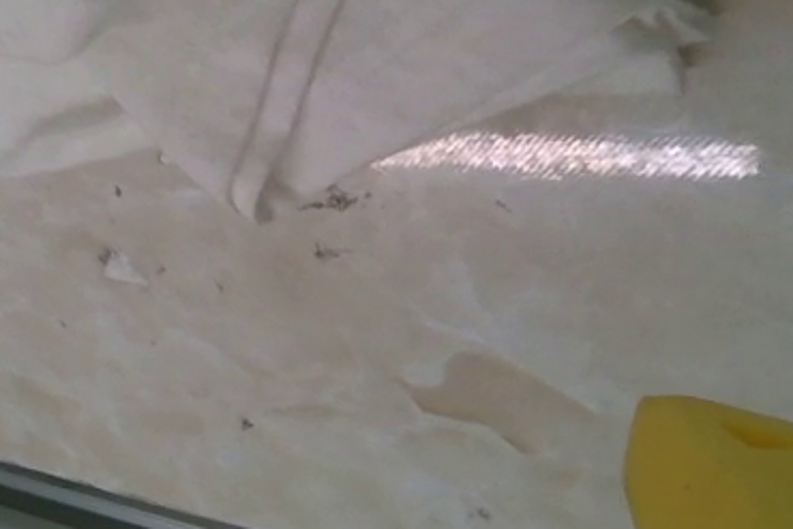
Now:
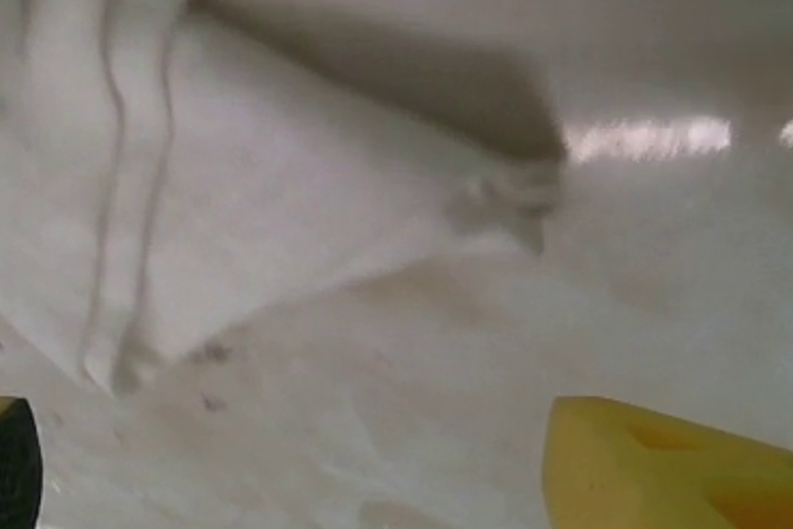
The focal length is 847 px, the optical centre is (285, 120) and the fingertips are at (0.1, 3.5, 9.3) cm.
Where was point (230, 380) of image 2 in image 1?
[347, 228]
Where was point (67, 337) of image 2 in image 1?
[220, 161]
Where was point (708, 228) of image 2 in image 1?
out of view
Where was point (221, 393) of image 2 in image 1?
[335, 241]
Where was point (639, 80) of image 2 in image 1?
out of view
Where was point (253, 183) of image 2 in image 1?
[430, 13]
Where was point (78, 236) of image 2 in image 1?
[249, 63]
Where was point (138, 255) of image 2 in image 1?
[303, 84]
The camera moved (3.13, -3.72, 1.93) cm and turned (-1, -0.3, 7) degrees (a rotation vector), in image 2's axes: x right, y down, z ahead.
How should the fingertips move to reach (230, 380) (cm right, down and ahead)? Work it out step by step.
In image 1: (347, 228)
Lens distortion: small
With the camera's turn undone = (347, 228) rotated by (1, 0.3, -7) degrees = (363, 204)
Shift in y = 204 - 380 = -176 px
Pixels from centre = 204 - 120 = 84 px
Depth = (focal length * move down - pixels from centre * move ahead) / shift = (847 * (-3.72) - 84 * 1.93) / (-176) = (-3150.84 - 162.12) / (-176) = -3312.96 / (-176) = 18.8 cm
Right of the camera = (x - centre x) * depth / focal length = (230 - 285) * 18.8 / 847 = -1.2 cm
Down from the camera = (y - centre y) * depth / focal length = (380 - 120) * 18.8 / 847 = 5.8 cm
From the fingertips = (right, down, depth) - fingertips = (-1.2, 5.8, 18.8) - (0.1, 3.5, 9.3) = (-1.3, 2.3, 9.5) cm
Between the fingers? no
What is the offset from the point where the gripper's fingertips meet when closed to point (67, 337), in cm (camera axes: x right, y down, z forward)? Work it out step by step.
In image 1: (220, 161)
Lens distortion: small
With the camera's turn undone = (220, 161) rotated by (1, 0.3, -7) degrees = (229, 154)
Shift in y = 154 - 337 = -183 px
Pixels from centre = 154 - 120 = 34 px
Depth = (focal length * move down - pixels from centre * move ahead) / shift = (847 * (-3.72) - 34 * 1.93) / (-183) = (-3150.84 - 65.62) / (-183) = -3216.46 / (-183) = 17.6 cm
Right of the camera = (x - centre x) * depth / focal length = (67 - 285) * 17.6 / 847 = -4.5 cm
Down from the camera = (y - centre y) * depth / focal length = (337 - 120) * 17.6 / 847 = 4.5 cm
From the fingertips = (right, down, depth) - fingertips = (-4.5, 4.5, 17.6) - (0.1, 3.5, 9.3) = (-4.6, 1.0, 8.3) cm
Between the fingers? no
